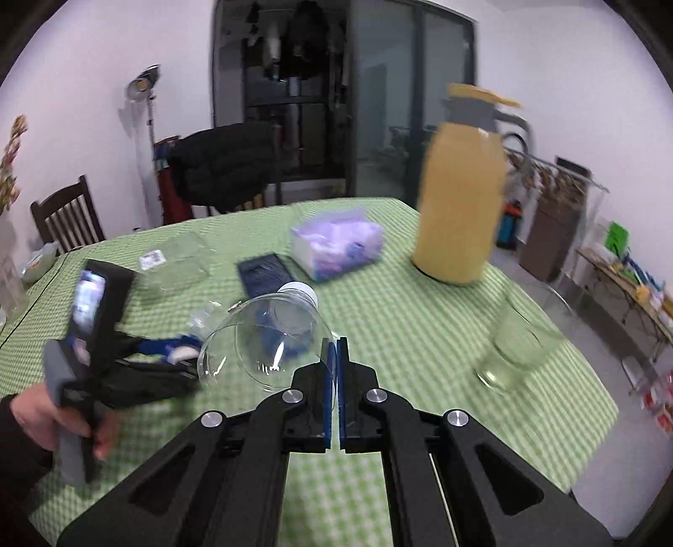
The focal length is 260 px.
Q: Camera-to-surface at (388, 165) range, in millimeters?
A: 2074 millimeters.
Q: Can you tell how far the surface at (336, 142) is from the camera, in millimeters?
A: 3144 millimeters.
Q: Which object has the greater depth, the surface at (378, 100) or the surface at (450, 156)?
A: The surface at (378, 100).
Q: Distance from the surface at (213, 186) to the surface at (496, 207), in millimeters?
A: 981 millimeters.
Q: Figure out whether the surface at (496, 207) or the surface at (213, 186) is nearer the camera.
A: The surface at (496, 207).
